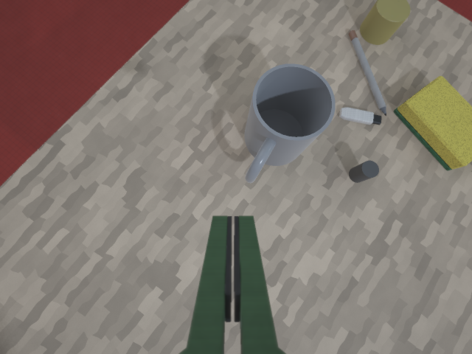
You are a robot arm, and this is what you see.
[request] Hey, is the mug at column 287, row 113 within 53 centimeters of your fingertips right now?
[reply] yes
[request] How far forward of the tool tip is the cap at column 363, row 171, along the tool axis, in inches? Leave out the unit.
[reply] 5.9
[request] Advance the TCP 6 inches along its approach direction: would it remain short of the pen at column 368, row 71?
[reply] yes
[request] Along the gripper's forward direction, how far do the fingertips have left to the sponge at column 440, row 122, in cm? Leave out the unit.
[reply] 18.9
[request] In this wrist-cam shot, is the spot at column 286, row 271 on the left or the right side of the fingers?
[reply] right
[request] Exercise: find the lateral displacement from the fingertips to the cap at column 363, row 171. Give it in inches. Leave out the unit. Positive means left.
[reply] -5.2
